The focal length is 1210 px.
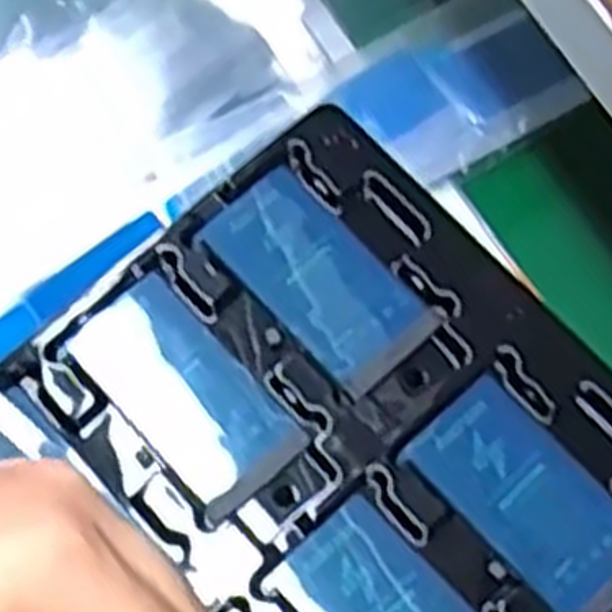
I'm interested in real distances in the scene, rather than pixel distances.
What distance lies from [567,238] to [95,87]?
25.6 centimetres

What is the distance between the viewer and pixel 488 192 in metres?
0.62

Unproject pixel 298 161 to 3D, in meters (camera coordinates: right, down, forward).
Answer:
(-0.003, -0.053, 0.440)

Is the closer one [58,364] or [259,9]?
[58,364]

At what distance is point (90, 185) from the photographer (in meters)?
0.61

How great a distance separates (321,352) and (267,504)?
5.5 cm

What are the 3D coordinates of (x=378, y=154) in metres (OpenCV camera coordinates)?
(0.027, -0.055, 0.442)

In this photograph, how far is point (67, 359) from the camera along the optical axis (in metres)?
0.41

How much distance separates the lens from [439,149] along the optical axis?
1.991ft

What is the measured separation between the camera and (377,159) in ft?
1.44

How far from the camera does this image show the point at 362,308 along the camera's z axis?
425mm

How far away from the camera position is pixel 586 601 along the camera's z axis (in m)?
0.39

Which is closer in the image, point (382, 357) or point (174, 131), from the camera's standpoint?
point (382, 357)

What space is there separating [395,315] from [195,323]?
0.229ft

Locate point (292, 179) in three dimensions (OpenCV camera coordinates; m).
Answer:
(-0.005, -0.046, 0.439)

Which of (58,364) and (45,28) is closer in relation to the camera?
(58,364)

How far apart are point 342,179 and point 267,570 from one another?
142 mm

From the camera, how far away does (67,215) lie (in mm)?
609

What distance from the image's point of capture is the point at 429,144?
60.8cm

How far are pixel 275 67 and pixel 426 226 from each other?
0.23 meters
